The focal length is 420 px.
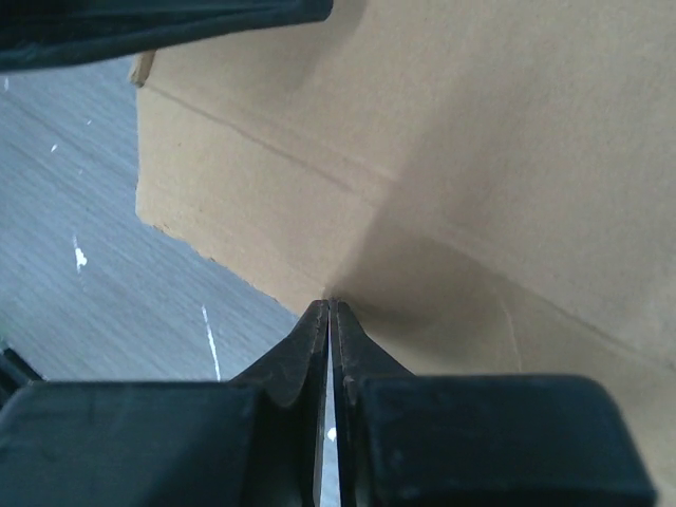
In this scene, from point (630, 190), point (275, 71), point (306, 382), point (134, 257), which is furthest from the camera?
point (134, 257)

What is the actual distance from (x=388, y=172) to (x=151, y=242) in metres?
0.164

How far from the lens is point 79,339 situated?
0.874ft

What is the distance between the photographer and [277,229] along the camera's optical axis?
0.146 meters

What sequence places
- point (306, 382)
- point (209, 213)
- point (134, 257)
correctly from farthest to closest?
point (134, 257), point (209, 213), point (306, 382)

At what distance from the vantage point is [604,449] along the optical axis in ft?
0.102

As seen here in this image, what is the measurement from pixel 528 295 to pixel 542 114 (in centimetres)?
4.8

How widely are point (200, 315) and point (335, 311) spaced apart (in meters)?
0.124

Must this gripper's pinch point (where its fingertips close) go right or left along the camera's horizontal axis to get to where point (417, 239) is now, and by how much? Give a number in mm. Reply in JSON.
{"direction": "right", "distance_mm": 28}

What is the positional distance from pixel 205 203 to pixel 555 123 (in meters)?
0.118

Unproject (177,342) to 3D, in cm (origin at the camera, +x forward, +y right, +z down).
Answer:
(23.7, -8.9, 4.8)

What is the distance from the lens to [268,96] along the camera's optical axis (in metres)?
0.133

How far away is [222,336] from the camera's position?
226mm

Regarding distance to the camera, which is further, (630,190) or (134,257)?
(134,257)

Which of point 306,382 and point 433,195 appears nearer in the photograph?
point 306,382

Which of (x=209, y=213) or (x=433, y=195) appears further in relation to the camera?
(x=209, y=213)

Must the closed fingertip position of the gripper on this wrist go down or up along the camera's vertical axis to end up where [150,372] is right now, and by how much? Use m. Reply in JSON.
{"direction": "down", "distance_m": 0.051}

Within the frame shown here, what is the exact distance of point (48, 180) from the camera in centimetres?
25.9

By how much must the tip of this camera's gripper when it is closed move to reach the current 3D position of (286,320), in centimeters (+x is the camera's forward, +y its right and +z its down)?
(6.1, -2.1, 1.4)

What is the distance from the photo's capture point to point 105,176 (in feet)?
0.793

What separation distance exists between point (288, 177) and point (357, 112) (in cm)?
3.1

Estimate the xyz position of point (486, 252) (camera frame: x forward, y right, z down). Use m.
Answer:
(0.117, 0.044, -0.002)

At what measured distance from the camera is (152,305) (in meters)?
0.241

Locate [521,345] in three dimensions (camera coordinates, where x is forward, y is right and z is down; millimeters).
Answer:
(119, 55, 25)

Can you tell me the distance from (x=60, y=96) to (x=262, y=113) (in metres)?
0.186

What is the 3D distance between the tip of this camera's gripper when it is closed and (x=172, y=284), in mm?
122

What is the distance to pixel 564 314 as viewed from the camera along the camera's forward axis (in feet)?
0.368
